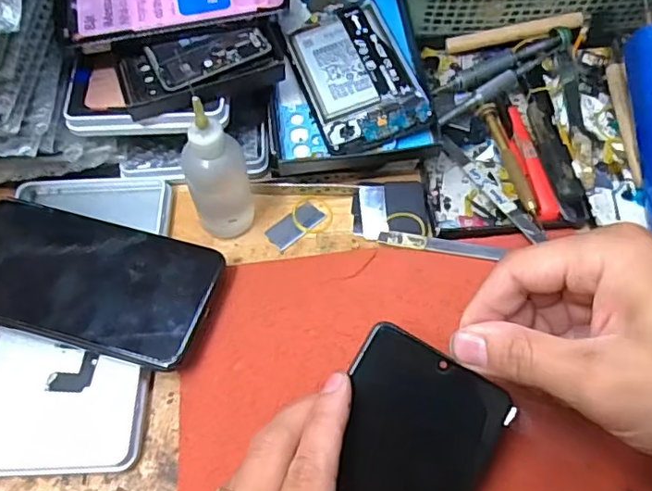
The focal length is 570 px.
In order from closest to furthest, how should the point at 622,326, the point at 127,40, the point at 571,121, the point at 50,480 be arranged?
the point at 622,326
the point at 50,480
the point at 127,40
the point at 571,121

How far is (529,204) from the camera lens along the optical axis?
1.167 feet

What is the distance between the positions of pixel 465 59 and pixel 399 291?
0.659 feet

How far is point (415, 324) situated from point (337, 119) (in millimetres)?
135

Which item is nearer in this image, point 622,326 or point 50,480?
point 622,326

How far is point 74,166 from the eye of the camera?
36.6cm

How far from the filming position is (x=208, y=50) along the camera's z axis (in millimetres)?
343

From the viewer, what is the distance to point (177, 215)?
0.378 meters

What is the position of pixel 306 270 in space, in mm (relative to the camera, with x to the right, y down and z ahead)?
(-12, 15, 353)

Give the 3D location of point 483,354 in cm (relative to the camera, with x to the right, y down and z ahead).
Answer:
(6.8, 4.7, 24.6)

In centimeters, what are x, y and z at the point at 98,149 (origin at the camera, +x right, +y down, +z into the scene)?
(-14.7, -6.2, 36.6)

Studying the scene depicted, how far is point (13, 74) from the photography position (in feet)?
1.056

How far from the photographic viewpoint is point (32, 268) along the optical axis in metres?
0.324

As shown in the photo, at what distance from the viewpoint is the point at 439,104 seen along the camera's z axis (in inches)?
16.28

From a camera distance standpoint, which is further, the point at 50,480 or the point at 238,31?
the point at 238,31

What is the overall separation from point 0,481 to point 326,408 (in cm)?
18.4

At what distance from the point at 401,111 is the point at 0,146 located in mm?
240

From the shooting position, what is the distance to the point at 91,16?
1.118 ft

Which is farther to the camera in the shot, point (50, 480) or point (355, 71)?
point (355, 71)

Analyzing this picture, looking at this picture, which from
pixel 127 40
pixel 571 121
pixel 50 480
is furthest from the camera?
pixel 571 121

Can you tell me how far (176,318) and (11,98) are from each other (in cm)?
15.5

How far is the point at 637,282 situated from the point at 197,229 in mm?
262

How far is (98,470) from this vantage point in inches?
11.77
